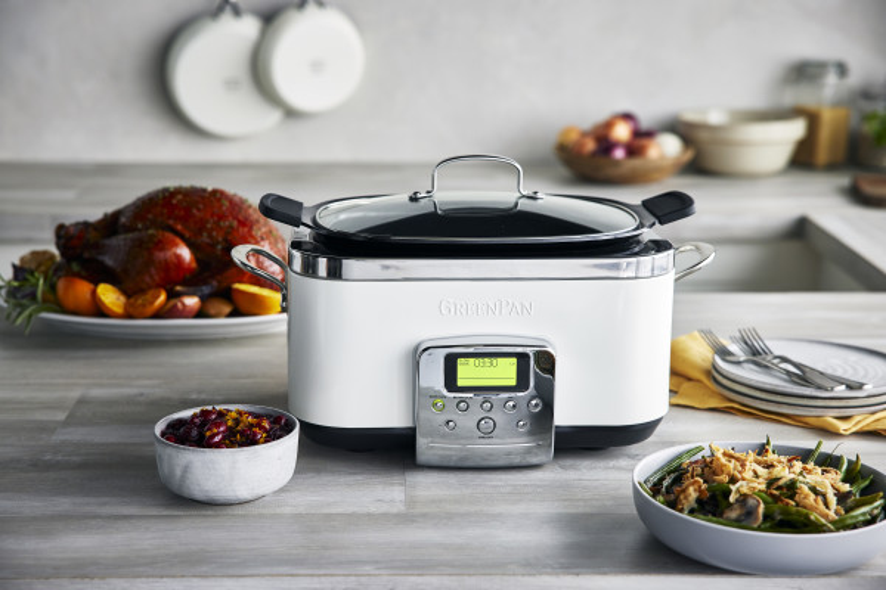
Input: Which is the far one, the white slow cooker at pixel (x=480, y=319) or the roasted turkey at pixel (x=170, y=242)? Reply in plain English.
Output: The farther one is the roasted turkey.
Input: Give the true size of the slow cooker glass lid at pixel (x=477, y=219) along its longest axis. Reply in plain English.
Output: Approximately 1.0 feet.
Input: Width of the white ceramic bowl at pixel (x=226, y=463) please. Reply in plain English.
Output: 0.4 feet or so.
Input: From where this photo was taken, how far away is the white ceramic bowl at pixel (x=226, y=463)? Reply in plain English.
Output: It's 4.9 feet away.
Input: I want to know how far the white plastic housing at pixel (x=415, y=311) is from the camera. Reply in plain English.
Output: The camera is 5.1 feet from the white plastic housing at pixel (x=415, y=311).
